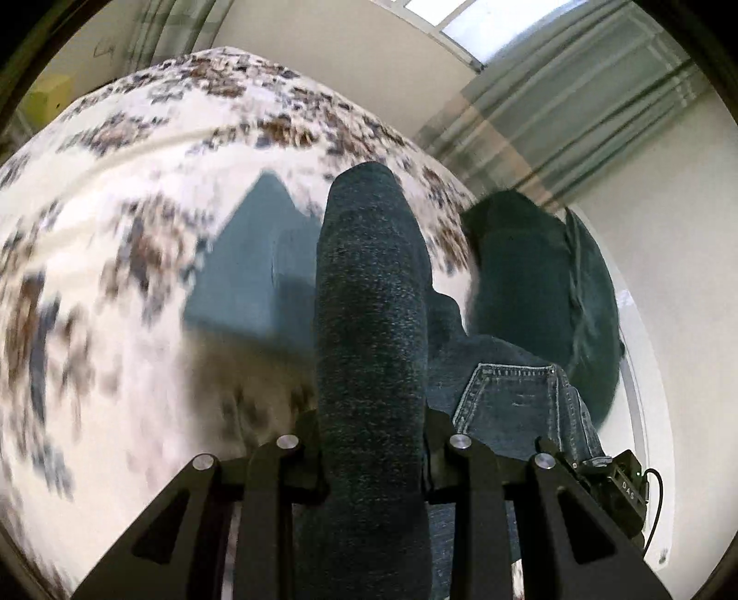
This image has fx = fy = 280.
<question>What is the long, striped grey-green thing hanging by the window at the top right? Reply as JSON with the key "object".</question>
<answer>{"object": "curtain"}</answer>
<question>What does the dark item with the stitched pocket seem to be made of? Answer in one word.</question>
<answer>Denim</answer>
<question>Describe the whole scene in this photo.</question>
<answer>A two-jawed black gripper holds up a piece of dark cloth above a bed with a floral cover. Other folded cloths lie on the bed, one blue-grey and one dark green. Behind the bed are a pale wall, a window and striped curtains.</answer>
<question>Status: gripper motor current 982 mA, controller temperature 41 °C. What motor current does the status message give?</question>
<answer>982 mA</answer>
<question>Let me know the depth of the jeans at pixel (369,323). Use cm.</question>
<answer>around 8.2 centimetres</answer>
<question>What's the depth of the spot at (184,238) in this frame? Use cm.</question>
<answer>around 33.3 centimetres</answer>
